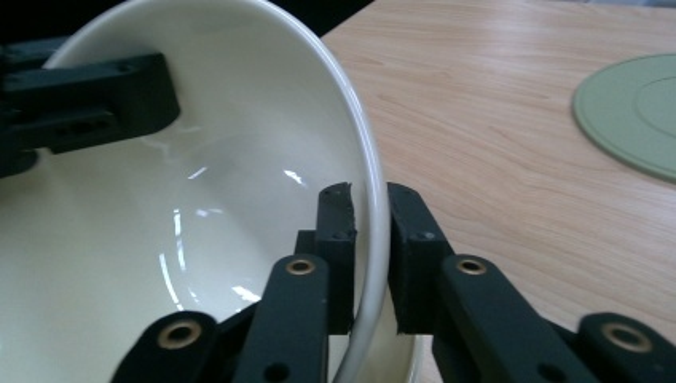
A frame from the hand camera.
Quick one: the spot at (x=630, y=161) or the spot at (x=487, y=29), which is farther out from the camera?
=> The spot at (x=487, y=29)
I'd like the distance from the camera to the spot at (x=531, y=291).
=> Approx. 0.199 m
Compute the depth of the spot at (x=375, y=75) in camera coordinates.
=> Approx. 0.388 m
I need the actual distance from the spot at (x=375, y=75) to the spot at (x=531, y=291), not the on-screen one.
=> Approx. 0.275 m
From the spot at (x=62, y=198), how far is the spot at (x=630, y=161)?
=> Approx. 0.335 m
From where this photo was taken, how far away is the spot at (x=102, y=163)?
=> Approx. 0.159 m
